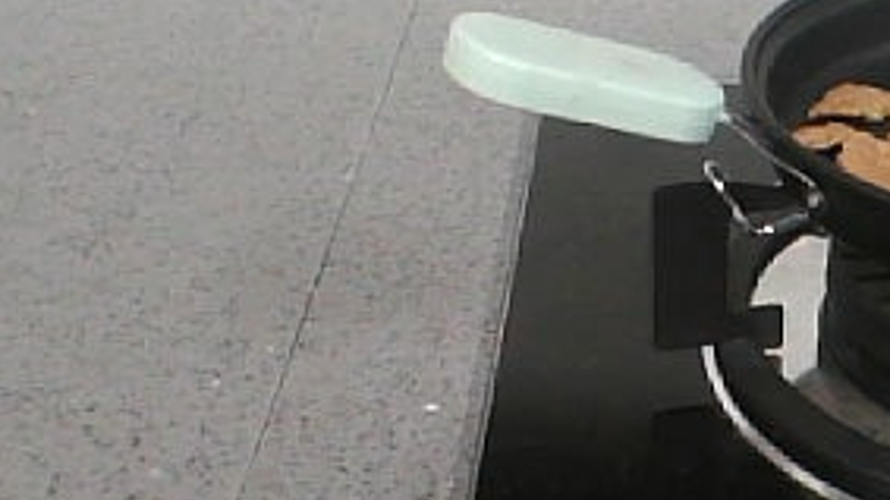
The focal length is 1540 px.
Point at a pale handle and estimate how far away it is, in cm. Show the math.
Position in the image: (517, 61)
Edge pixels: (448, 47), (721, 110)
Size in pixels = sqrt((721 - 448)^2 + (110 - 47)^2) = 280 px
Real size ≈ 6.2 cm
Depth = focal length * real size / size in pixels = 1540 * 6.2 / 280 = 34.1 cm
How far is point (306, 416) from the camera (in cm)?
42.4
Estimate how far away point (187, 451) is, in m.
0.413
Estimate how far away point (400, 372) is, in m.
0.441
